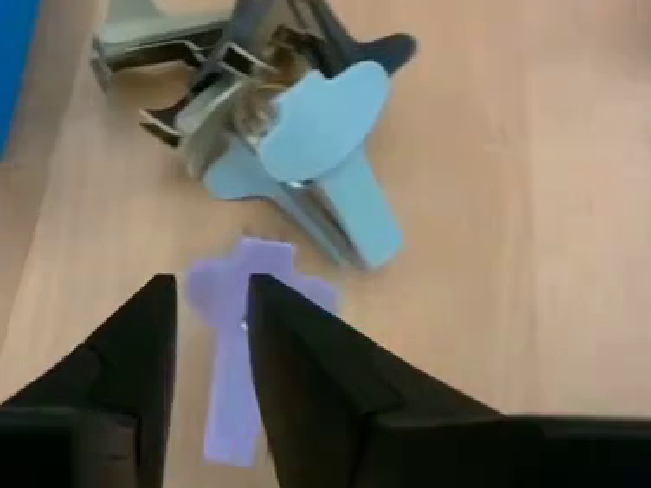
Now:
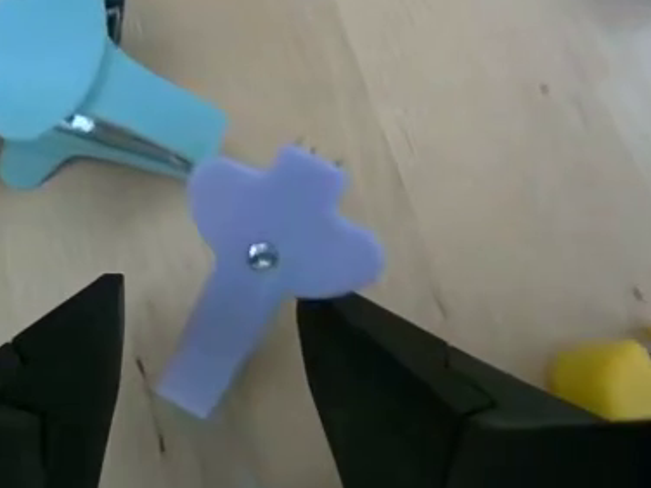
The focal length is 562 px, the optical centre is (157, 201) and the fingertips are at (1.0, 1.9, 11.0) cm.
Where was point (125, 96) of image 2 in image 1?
[346, 185]
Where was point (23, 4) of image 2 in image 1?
[326, 88]
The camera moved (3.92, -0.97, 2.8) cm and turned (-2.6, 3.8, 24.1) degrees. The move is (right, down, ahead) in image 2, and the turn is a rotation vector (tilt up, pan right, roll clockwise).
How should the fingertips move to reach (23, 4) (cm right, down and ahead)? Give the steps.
Same point in image 1: (326, 88)
Lens distortion: small
Corrected for the turn = (326, 88) rotated by (2.6, -3.8, -24.1) degrees = (223, 12)
Disparity in x = 223 − 23 = 200 px
Pixels from centre = 223 − 157 = 66 px
Depth = (focal length × move right − pixels from centre × move ahead) ÷ disparity = (562 × 3.92 − 66 × 2.8) ÷ 200 = (2203.04 − 184.8) ÷ 200 = 2018.24 ÷ 200 = 10.1 cm
Right of the camera = (x − centre x) × depth ÷ focal length = (23 − 157) × 10.1 ÷ 562 = -2.4 cm
Down from the camera = (y − centre y) × depth ÷ focal length = (4 − 201) × 10.1 ÷ 562 = -3.5 cm
From the fingertips = (right, down, depth) − fingertips = (-2.4, -3.5, 10.1) − (1.0, 1.9, 11.0) = (-3.4, -5.4, -0.9) cm
Between the fingers? no
